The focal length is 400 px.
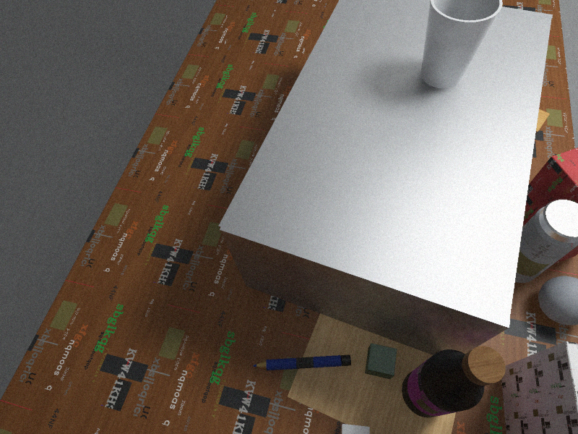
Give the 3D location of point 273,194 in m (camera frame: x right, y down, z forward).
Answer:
(-0.019, -0.027, 0.481)

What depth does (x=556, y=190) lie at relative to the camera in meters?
0.530

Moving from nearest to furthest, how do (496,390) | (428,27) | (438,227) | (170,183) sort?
(438,227) → (428,27) → (496,390) → (170,183)

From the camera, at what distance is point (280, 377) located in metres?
0.562

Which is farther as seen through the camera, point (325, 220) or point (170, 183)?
point (170, 183)

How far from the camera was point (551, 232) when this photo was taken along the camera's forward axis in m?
0.483

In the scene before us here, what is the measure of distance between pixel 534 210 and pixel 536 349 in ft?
0.646

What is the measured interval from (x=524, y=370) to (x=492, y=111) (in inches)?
12.81

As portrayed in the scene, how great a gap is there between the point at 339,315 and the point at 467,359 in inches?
9.67

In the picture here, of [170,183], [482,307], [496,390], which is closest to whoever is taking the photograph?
[482,307]

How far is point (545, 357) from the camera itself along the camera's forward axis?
435mm

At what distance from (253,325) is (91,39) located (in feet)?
7.622

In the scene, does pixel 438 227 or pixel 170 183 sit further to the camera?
pixel 170 183

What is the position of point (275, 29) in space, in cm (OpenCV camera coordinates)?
(-3.1, -43.9, 93.6)

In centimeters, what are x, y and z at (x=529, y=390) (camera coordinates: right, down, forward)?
(27.9, 20.0, 46.2)

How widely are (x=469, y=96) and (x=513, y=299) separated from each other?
0.304m

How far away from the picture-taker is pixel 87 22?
2370 mm

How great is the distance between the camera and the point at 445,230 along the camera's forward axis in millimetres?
442

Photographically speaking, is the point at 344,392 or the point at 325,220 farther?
the point at 344,392

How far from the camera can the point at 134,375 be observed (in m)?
0.577

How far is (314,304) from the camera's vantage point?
57.3 centimetres

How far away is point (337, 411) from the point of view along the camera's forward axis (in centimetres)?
53.5

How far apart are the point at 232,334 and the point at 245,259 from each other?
146 millimetres
